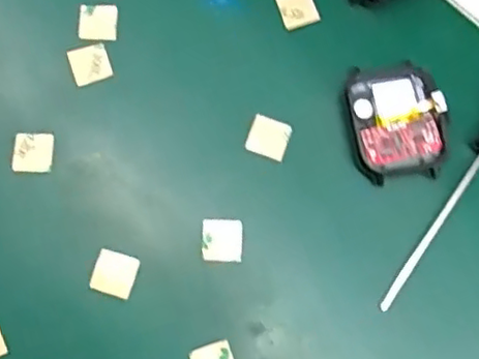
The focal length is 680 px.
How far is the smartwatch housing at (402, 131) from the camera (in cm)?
27.4
